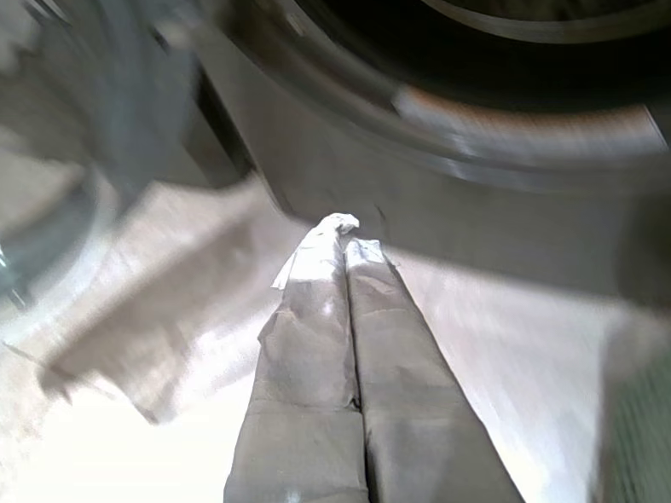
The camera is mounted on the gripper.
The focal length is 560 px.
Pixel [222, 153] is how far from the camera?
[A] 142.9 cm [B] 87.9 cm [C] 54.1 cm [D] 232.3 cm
B
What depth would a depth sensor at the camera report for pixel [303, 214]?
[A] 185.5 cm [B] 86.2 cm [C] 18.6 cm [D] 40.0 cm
B
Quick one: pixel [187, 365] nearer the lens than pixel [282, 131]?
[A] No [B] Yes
A
